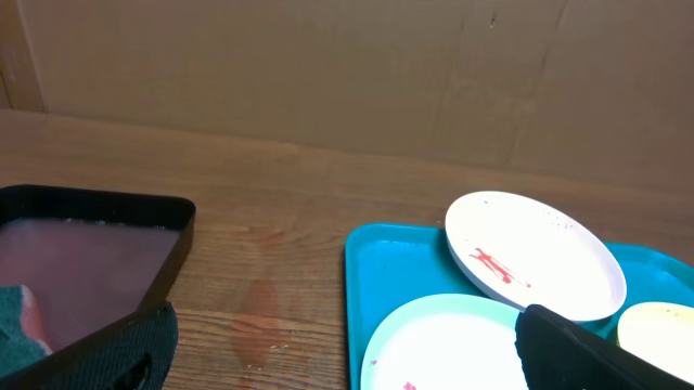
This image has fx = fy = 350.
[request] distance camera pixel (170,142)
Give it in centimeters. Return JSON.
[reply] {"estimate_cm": 55.1}
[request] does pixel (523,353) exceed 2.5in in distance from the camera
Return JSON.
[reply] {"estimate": true}
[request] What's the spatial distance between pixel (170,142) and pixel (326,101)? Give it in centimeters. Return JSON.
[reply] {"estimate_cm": 25.7}
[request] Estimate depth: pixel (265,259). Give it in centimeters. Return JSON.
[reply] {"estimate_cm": 35.1}
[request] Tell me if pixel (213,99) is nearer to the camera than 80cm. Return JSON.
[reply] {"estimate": true}
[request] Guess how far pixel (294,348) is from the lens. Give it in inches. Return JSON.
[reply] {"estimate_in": 10.7}
